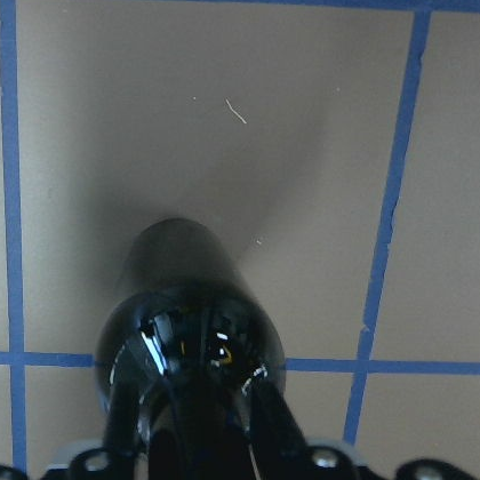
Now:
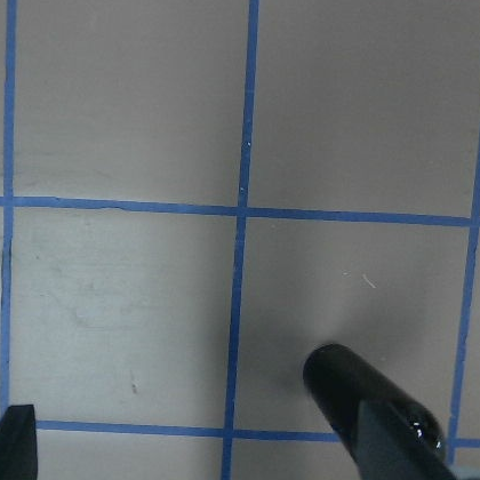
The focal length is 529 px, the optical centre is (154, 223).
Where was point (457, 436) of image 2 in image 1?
[371, 357]
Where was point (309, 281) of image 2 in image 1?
[132, 113]
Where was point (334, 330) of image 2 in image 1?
[177, 196]
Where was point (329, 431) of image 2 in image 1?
hidden
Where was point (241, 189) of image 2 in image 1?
out of view
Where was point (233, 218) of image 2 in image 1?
out of view
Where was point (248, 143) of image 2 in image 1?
out of view
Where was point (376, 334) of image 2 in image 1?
[247, 201]
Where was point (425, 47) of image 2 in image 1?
out of view
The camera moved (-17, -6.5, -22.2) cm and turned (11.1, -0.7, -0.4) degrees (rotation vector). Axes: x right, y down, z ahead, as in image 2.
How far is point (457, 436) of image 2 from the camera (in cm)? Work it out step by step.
Same point in image 1: (371, 357)
Lens distortion: small
Without the rotation = (371, 357) rotated by (-11.1, 0.7, 0.4) degrees = (393, 476)
Disparity in x = 393 - 457 = -64 px
Pixels from centre = 393 - 154 = 239 px
Depth = (focal length * move right - pixels from centre * move ahead) / disparity = (529 * (-17) - 239 * (-22.2)) / (-64) = (-8993 - (-5305.8)) / (-64) = -3687.2 / (-64) = 57.6 cm
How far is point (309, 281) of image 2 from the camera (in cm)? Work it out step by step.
Same point in image 1: (132, 113)
Lens distortion: small
Without the rotation = (132, 113) rotated by (-11.1, 0.7, 0.4) degrees = (139, 217)
Disparity in x = 139 - 309 = -170 px
Pixels from centre = 139 - 154 = -15 px
Depth = (focal length * move right - pixels from centre * move ahead) / disparity = (529 * (-17) - (-15) * (-22.2)) / (-170) = (-8993 - 333) / (-170) = -9326 / (-170) = 54.9 cm
